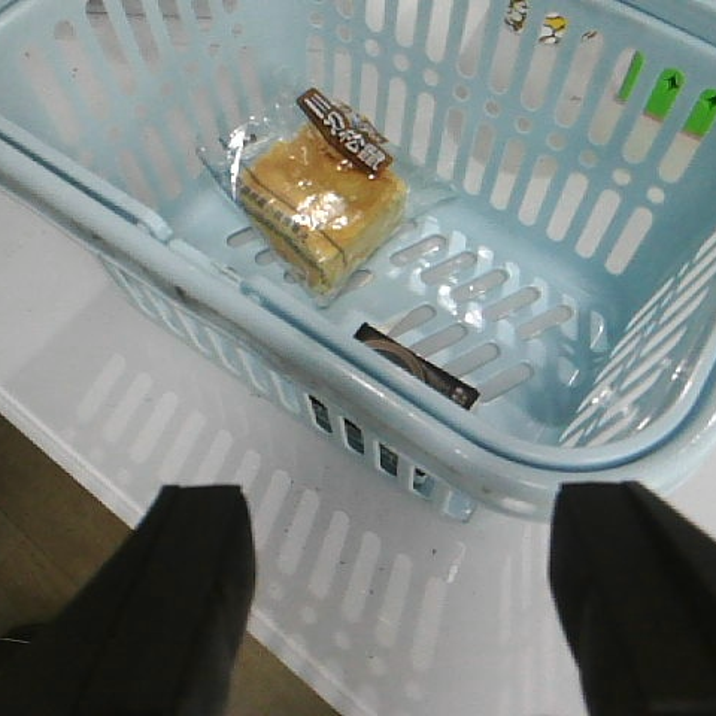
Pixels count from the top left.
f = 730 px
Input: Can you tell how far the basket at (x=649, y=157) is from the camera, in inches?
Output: Around 13.7 in.
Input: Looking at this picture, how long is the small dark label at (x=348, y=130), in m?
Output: Around 0.063 m.
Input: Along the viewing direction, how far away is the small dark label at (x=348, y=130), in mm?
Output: Around 418 mm.
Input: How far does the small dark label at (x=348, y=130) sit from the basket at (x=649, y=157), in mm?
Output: Around 164 mm.
